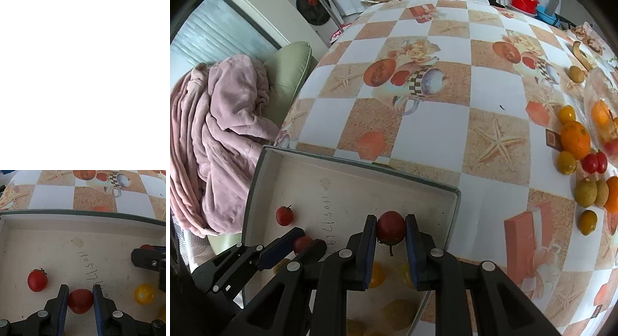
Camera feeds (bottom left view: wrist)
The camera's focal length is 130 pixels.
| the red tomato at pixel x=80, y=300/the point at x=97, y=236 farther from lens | The point at x=97, y=236 |
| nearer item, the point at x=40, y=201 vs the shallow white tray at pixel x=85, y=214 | The shallow white tray at pixel x=85, y=214 |
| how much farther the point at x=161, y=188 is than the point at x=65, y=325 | 97mm |
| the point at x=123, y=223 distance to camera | 140mm |
